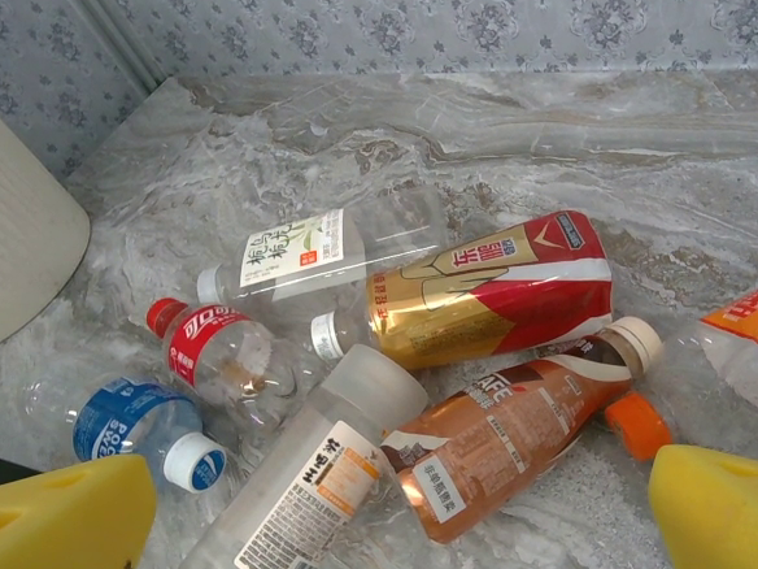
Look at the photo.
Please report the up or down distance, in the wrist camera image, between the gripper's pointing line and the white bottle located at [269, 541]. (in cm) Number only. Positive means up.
-15
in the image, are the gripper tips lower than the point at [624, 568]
nope
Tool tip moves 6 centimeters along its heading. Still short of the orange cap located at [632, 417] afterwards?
yep
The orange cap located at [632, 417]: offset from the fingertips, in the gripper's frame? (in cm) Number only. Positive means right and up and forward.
[12, -9, 12]
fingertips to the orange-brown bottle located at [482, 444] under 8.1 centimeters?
nope
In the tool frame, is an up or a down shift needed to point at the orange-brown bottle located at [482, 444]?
down
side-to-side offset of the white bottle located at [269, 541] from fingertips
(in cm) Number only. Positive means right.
-6
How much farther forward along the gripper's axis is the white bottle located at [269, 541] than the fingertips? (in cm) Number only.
10
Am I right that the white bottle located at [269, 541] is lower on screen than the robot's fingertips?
yep
